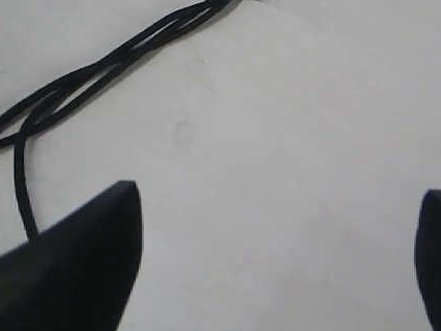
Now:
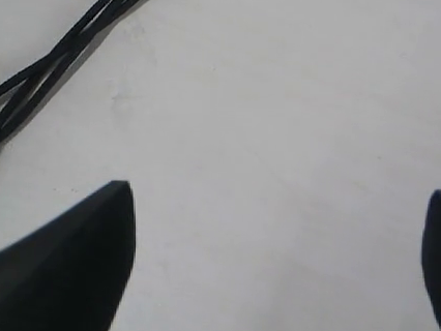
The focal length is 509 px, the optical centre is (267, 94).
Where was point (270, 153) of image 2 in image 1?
[320, 186]
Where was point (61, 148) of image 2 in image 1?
[126, 166]
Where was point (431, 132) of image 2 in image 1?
out of view
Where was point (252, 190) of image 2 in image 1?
[303, 221]
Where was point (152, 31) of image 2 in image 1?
[211, 63]
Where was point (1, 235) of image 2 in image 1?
hidden
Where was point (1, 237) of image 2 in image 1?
hidden
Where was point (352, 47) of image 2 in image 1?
[395, 91]
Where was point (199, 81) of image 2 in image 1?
[254, 113]
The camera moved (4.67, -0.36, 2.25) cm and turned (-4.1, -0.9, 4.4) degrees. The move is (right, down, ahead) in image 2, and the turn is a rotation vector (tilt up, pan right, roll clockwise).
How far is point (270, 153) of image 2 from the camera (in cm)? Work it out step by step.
In image 1: (320, 186)
Lens distortion: small
Without the rotation = (320, 186) rotated by (4.1, 0.9, -4.4) degrees = (333, 144)
Disparity in x = 333 - 270 = 63 px
Pixels from centre = 333 - 267 = 66 px
Depth = (focal length * move right - pixels from centre * move ahead) / disparity = (509 * 4.67 - 66 * 2.25) / 63 = (2377.03 - 148.5) / 63 = 2228.53 / 63 = 35.4 cm
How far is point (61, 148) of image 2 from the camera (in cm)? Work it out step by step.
In image 1: (126, 166)
Lens distortion: small
Without the rotation = (126, 166) rotated by (4.1, 0.9, -4.4) degrees = (140, 139)
Disparity in x = 140 - 61 = 79 px
Pixels from centre = 140 - 267 = -127 px
Depth = (focal length * move right - pixels from centre * move ahead) / disparity = (509 * 4.67 - (-127) * 2.25) / 79 = (2377.03 - (-285.75)) / 79 = 2662.78 / 79 = 33.7 cm
